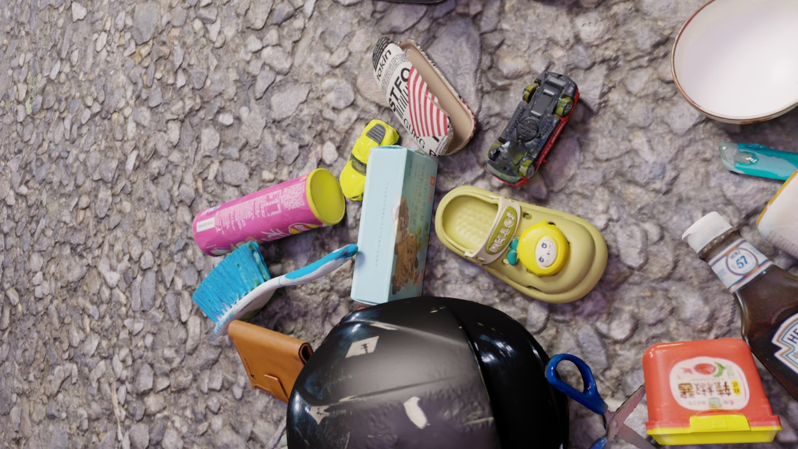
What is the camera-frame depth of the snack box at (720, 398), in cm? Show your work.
Edge pixels: (645, 424), (781, 424)
Real span across the view ≈ 11.1 cm
Span in the image = 781 - 645 = 136 px
Focal length ≈ 570 px
Depth = focal length * real span / span in the image = 570 * 11.1 / 136 = 46.5 cm
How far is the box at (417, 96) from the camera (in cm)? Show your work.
Edge pixels: (377, 41), (462, 148)
Real span across the view ≈ 15.9 cm
Span in the image = sqrt((462 - 377)^2 + (148 - 41)^2) = 137 px
Depth = focal length * real span / span in the image = 570 * 15.9 / 137 = 66.2 cm
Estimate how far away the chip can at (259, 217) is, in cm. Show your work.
Edge pixels: (194, 241), (342, 191)
Real span across the view ≈ 20.5 cm
Span in the image = sqrt((342 - 194)^2 + (241 - 191)^2) = 156 px
Depth = focal length * real span / span in the image = 570 * 20.5 / 156 = 74.9 cm
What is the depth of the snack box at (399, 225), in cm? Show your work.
Edge pixels: (398, 146), (377, 304)
Real span across the view ≈ 17.9 cm
Span in the image = sqrt((398 - 377)^2 + (304 - 146)^2) = 159 px
Depth = focal length * real span / span in the image = 570 * 17.9 / 159 = 64.2 cm
